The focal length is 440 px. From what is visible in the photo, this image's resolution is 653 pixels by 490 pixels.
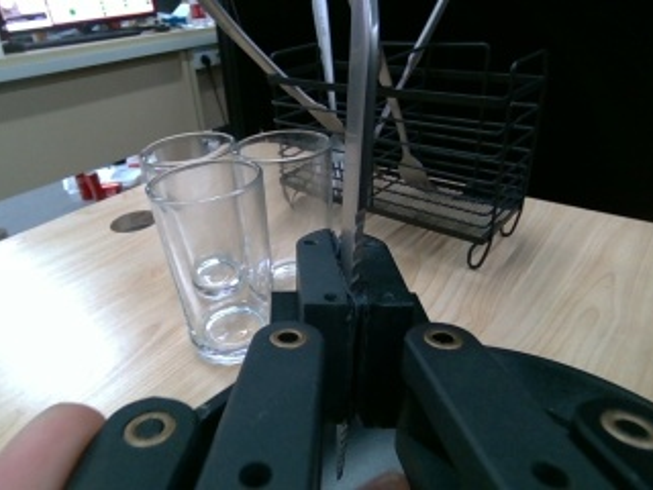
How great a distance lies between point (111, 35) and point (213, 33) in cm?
41.1

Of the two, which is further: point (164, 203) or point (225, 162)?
point (225, 162)

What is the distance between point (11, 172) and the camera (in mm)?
1352

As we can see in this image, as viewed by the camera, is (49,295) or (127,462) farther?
(49,295)

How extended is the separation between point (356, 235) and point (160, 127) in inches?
72.61

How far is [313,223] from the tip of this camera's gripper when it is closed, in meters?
0.169

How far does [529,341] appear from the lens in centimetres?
27.5

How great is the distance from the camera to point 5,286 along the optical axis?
34.7 cm

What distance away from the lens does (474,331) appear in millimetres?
284

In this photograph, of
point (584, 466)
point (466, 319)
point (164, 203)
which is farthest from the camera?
point (466, 319)

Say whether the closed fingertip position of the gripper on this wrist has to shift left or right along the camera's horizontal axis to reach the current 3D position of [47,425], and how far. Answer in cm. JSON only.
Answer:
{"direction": "left", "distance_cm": 3.9}

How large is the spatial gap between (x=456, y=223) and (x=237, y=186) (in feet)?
0.684

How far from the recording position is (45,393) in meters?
0.249

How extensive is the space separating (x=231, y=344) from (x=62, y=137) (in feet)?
4.996

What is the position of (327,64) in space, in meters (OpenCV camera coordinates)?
(0.001, -0.170, 0.417)

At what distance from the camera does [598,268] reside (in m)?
0.340

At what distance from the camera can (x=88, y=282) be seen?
13.65 inches

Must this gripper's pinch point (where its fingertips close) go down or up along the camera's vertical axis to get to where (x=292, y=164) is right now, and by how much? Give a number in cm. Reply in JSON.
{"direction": "up", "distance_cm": 5.3}

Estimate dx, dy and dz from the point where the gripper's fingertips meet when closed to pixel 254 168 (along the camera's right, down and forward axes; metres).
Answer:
(-0.044, -0.049, 0.133)

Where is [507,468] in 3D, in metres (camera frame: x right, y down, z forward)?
(0.020, 0.025, 0.050)

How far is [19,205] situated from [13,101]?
1.021m

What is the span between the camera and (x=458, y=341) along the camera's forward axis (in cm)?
7.4

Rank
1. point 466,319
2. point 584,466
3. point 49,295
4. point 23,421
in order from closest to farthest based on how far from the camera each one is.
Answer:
point 584,466 < point 23,421 < point 466,319 < point 49,295

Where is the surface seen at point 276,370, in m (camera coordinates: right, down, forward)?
(-0.007, 0.019, 0.065)

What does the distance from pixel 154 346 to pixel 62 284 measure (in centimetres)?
12.7

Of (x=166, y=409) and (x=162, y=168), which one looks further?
(x=162, y=168)

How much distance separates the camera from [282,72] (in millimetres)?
371
